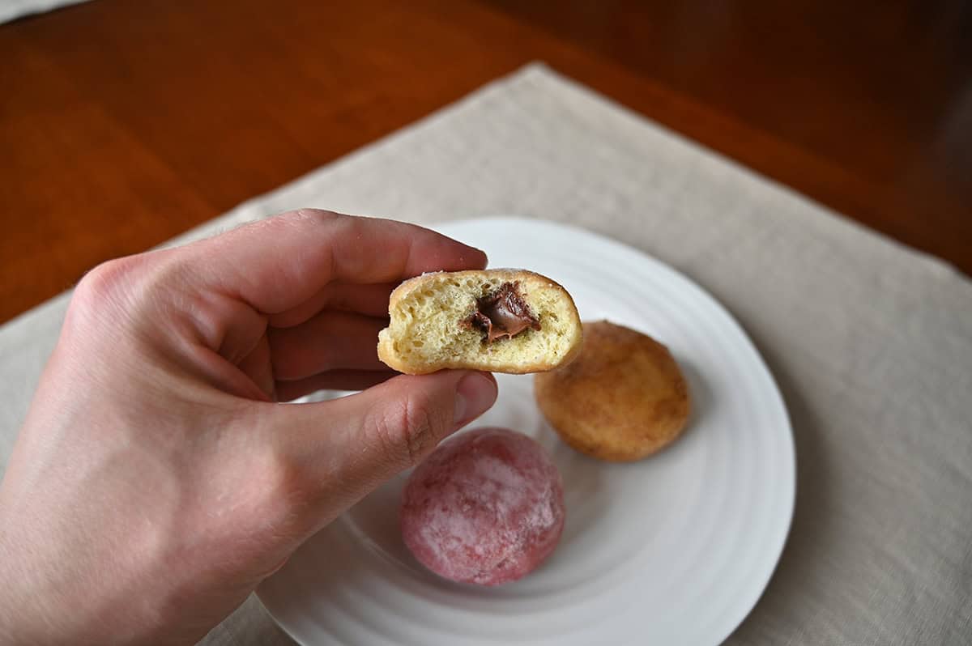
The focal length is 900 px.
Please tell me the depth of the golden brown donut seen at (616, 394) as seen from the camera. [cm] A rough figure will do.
Maybe 28 cm.
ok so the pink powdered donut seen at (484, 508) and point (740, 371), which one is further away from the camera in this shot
Probably point (740, 371).
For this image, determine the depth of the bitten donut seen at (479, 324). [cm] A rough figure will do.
23 cm.
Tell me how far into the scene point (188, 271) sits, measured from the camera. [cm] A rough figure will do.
I'd estimate 22 cm.
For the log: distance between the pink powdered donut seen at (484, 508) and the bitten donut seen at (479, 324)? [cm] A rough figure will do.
That's roughly 5 cm.
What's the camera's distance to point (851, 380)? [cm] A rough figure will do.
Somewhere near 32 cm.
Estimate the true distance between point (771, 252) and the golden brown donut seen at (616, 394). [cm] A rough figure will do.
Looks like 12 cm.
